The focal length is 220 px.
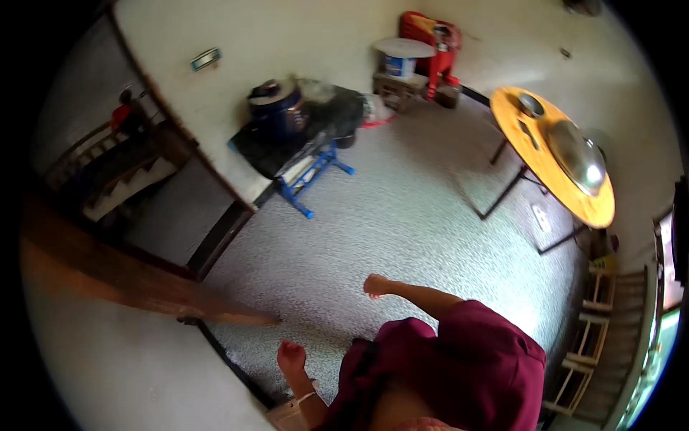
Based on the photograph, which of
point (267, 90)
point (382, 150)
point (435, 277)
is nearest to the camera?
point (267, 90)

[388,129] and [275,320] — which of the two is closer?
[275,320]

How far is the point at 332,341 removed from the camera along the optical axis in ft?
4.109

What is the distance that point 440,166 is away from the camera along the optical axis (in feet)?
5.639

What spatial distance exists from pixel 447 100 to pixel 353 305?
2.152 metres

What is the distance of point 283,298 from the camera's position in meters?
1.393

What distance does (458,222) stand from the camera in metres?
1.506

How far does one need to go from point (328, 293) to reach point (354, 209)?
635mm

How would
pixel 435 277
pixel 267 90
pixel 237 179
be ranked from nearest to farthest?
pixel 267 90 → pixel 237 179 → pixel 435 277

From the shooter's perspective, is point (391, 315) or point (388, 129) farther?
point (388, 129)

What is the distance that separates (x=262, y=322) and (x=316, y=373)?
50.5 cm

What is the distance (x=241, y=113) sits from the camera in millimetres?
914

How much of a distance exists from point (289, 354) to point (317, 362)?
0.872 meters

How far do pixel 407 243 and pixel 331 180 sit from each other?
2.510 ft

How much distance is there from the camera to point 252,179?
138.5cm

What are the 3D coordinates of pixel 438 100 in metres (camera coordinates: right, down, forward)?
(0.863, -1.334, 1.865)

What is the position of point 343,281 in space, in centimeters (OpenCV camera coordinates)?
(-7.3, 33.5, 141.7)

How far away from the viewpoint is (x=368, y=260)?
1455 mm

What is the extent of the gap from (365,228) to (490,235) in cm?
97.5

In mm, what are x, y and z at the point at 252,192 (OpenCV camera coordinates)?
(-755, -271, 1470)

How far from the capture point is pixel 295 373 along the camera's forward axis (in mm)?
455

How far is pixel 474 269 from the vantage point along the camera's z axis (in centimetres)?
137.5

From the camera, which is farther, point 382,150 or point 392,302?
point 382,150
